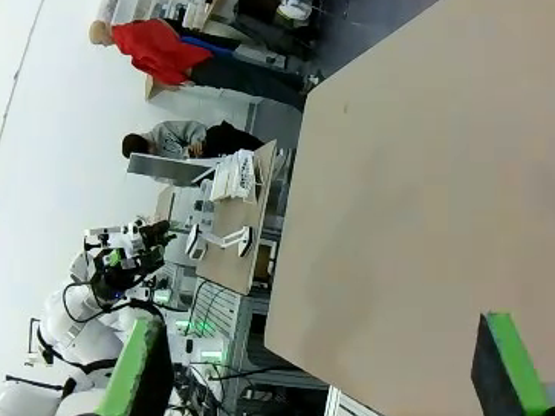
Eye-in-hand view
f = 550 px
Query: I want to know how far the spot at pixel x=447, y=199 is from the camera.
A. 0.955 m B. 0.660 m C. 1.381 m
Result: B.
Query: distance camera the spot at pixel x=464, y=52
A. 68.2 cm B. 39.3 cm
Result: A.
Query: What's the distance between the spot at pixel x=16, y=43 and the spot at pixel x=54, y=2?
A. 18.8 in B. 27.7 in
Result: A.
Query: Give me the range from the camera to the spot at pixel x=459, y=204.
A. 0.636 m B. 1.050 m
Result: A.
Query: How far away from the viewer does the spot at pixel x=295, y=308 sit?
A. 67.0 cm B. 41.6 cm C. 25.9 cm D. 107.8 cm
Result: D.
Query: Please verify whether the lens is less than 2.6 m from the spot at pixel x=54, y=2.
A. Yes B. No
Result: B.
